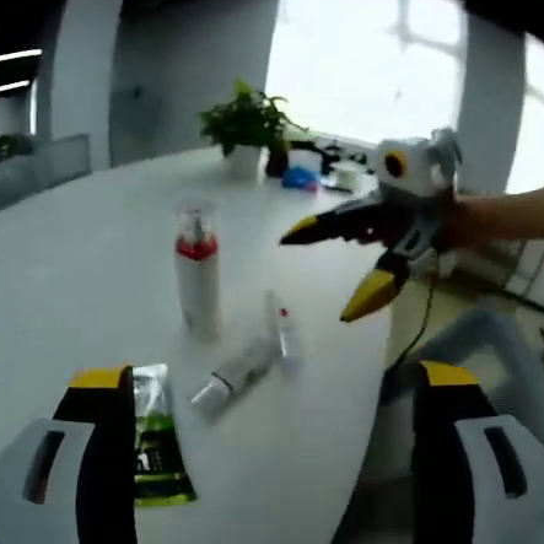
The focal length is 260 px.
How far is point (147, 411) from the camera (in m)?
0.208
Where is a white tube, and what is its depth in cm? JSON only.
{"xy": [233, 373], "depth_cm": 24.2}
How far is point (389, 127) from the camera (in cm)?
183.3
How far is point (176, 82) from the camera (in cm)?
221.4
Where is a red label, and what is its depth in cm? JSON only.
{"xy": [281, 314], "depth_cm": 32.4}
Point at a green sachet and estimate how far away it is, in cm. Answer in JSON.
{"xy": [150, 446], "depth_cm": 17.6}
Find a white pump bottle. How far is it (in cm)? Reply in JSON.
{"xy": [197, 276], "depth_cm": 25.7}
